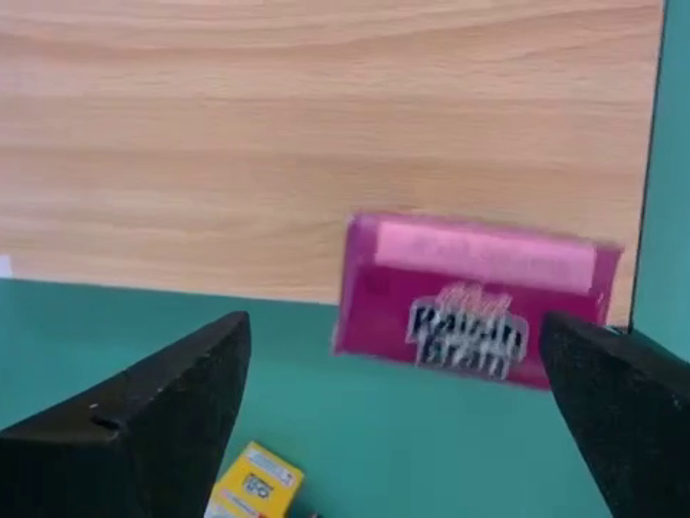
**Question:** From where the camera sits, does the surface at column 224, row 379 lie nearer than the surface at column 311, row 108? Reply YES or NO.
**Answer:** YES.

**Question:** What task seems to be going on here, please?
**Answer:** The gripper seems to be picking up or placing a cereal box.

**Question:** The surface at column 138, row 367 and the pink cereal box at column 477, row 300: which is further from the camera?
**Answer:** The pink cereal box at column 477, row 300.

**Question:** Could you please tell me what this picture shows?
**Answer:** A magenta Raisin Bran box lies between two dark gripper fingers, over a green surface and a light wood-grain surface, with part of a small yellow box below.

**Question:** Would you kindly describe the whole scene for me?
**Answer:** The view looks past two dark gripper fingers at a green surface and a light wood-grain surface. A magenta Raisin Bran box overlaps the edge between the two surfaces. A small yellow box is partly visible near the bottom of the picture.

